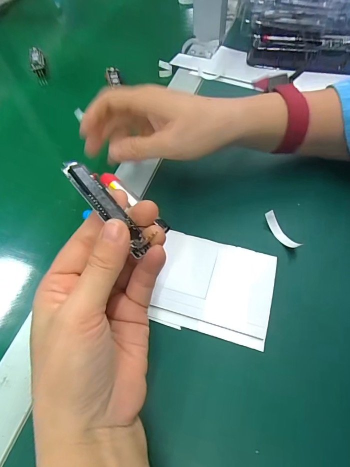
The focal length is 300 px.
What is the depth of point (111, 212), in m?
0.17
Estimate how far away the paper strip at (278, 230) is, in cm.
26.3
